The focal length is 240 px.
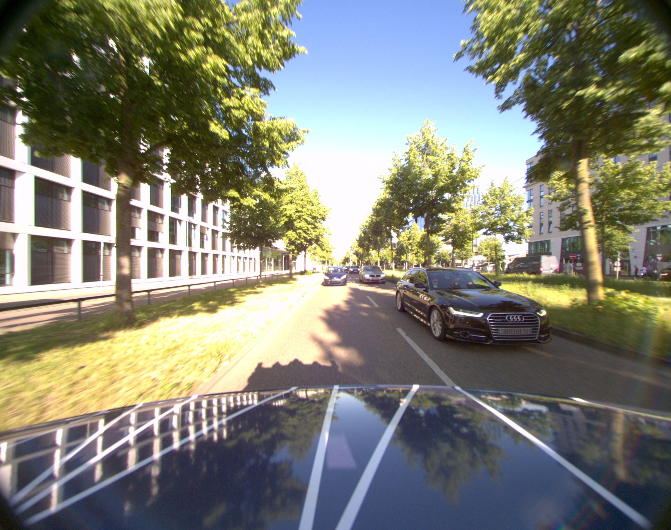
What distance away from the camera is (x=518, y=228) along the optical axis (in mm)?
24826

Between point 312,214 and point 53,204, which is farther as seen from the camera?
point 312,214

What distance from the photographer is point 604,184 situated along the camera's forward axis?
13535 millimetres

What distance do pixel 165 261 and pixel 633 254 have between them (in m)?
60.4

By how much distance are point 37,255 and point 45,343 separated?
14685 mm

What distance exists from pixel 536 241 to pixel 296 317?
61.5 m

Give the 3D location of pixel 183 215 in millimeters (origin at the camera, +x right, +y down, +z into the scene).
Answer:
(-17191, -5870, 26418)

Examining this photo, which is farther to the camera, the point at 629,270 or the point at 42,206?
the point at 629,270

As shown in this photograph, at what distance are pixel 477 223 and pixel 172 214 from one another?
3331cm

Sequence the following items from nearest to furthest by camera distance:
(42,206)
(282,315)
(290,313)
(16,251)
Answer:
(282,315) → (290,313) → (16,251) → (42,206)

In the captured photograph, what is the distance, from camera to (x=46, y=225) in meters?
14.2

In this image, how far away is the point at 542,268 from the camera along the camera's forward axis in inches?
1047

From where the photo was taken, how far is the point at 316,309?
903 cm

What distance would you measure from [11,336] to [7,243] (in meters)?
11.6

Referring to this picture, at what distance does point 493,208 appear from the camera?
2580cm

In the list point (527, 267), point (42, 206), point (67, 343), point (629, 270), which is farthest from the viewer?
point (629, 270)

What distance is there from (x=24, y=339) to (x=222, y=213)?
32455 millimetres

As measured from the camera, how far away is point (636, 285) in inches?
470

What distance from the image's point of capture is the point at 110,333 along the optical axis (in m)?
5.25

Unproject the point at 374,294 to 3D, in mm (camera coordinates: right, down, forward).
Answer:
(2004, 1449, 12559)

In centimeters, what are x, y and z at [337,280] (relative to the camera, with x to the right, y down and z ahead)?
(6, 92, 1690)

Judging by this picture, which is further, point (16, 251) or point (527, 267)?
point (527, 267)

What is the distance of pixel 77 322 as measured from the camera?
7471 millimetres
